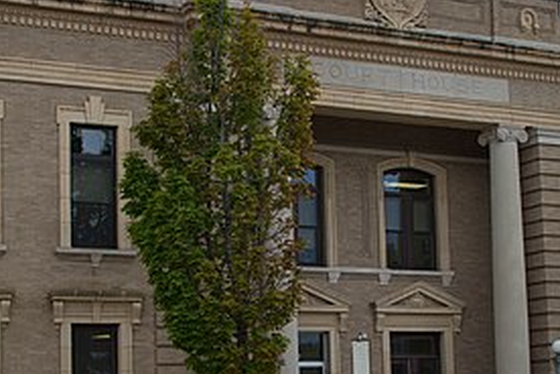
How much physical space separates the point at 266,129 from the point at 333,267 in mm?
8124

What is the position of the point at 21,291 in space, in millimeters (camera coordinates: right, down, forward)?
(-5024, 2032, 24665)

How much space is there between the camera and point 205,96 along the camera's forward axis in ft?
74.3

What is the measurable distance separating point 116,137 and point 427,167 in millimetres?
8892

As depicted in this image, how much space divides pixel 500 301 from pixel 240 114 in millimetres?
10004

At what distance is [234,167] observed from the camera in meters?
21.4

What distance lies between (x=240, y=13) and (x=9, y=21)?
15.5 ft

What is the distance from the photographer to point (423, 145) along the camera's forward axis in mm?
31514

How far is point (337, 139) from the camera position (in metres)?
30.6

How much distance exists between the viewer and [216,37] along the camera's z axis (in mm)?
22866

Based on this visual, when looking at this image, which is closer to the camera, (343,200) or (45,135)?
(45,135)

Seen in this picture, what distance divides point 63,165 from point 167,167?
153 inches

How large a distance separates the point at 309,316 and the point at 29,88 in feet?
27.8

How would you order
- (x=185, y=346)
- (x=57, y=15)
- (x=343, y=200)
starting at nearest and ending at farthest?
1. (x=185, y=346)
2. (x=57, y=15)
3. (x=343, y=200)

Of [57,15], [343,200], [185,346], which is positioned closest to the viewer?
[185,346]

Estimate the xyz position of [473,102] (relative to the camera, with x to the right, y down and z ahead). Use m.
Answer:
(4.52, -1.96, 29.58)

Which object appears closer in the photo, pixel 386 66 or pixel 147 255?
pixel 147 255

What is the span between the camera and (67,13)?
2566cm

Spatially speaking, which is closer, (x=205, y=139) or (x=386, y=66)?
(x=205, y=139)

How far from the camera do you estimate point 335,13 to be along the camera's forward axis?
92.7 feet

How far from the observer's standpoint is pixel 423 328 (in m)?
30.7

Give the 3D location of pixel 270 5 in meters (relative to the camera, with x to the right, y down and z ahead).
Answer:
(-0.19, -3.87, 27.26)

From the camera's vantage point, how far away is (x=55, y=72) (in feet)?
84.1
